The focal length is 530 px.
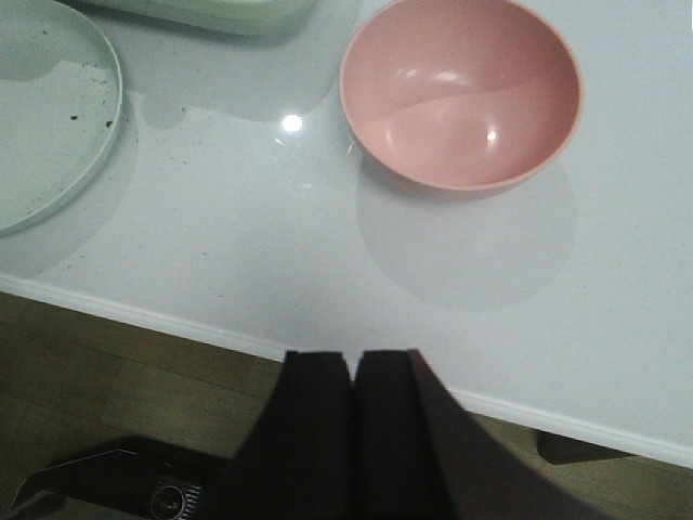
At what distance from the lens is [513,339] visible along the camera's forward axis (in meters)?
0.307

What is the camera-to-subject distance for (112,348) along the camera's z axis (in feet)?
3.916

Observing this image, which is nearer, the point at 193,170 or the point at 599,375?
the point at 599,375

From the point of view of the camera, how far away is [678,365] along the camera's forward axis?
0.992 ft

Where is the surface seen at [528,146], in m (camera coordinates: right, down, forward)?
(0.112, -0.061, 0.324)

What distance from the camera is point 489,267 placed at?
32.2 cm

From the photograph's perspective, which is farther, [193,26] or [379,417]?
[193,26]

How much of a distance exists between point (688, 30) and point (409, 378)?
41.3cm

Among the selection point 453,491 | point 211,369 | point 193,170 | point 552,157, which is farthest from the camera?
point 211,369

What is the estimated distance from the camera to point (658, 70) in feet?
1.222

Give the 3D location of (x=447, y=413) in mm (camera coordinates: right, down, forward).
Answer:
(16, 26, 83)

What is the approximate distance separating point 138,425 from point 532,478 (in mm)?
1207

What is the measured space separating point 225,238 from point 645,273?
0.833 ft

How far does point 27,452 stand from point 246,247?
1070 mm

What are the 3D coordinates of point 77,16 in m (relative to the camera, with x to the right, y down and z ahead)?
(-0.179, -0.155, 0.362)

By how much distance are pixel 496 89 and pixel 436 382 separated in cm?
29.5

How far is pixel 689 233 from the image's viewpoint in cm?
33.1

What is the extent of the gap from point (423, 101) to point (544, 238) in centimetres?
11.5

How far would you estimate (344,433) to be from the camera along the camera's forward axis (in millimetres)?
82

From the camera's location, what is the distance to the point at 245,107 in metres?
0.362

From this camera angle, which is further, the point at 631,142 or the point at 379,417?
the point at 631,142

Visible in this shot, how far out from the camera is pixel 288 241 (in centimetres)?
32.8

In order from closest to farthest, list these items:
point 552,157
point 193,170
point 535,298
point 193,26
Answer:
point 552,157, point 535,298, point 193,170, point 193,26
